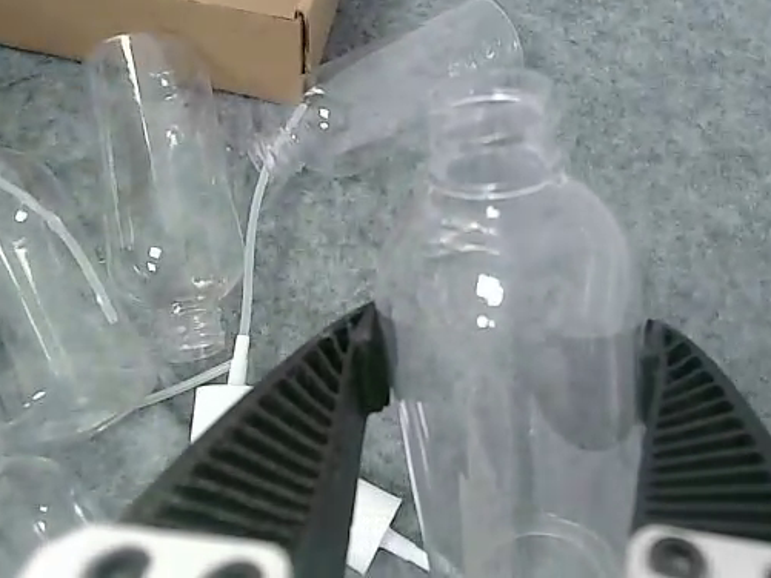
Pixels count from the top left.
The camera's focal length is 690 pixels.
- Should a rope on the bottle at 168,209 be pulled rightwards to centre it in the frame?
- yes
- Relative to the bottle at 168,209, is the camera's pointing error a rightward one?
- yes
